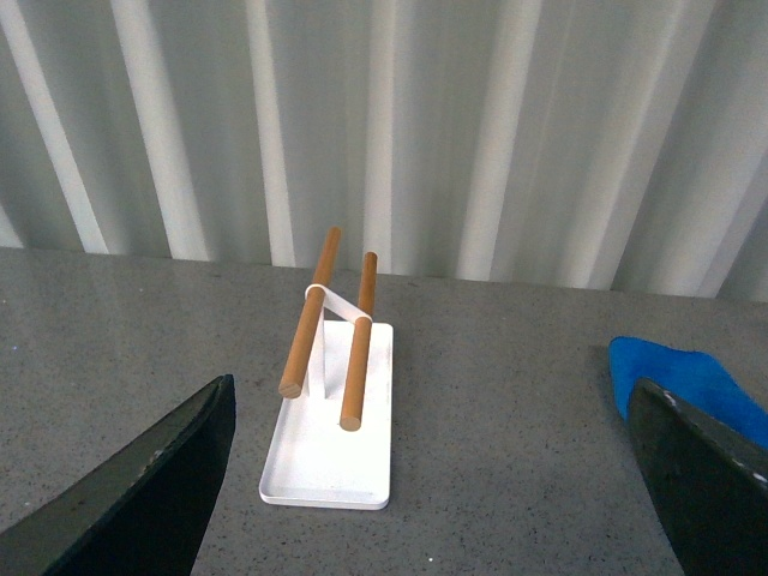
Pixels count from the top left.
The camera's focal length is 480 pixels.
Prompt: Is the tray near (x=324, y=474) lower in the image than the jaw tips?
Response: Yes.

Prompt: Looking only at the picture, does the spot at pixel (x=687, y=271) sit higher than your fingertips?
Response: Yes.

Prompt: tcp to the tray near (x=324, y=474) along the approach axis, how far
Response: 201 millimetres.

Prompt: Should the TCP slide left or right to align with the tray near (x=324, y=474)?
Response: Left.

